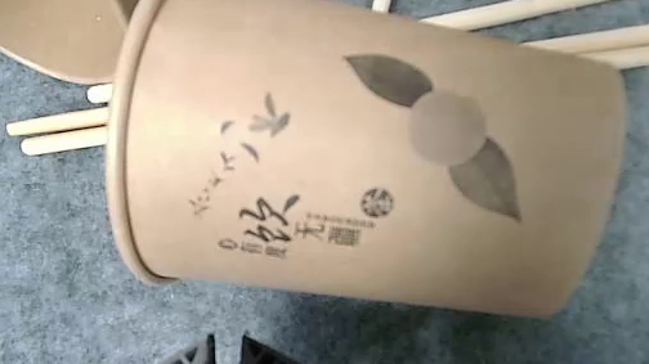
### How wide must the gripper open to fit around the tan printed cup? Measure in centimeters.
Looks like 5.0 cm.

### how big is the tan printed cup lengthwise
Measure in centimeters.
Roughly 8.1 cm at its longest.

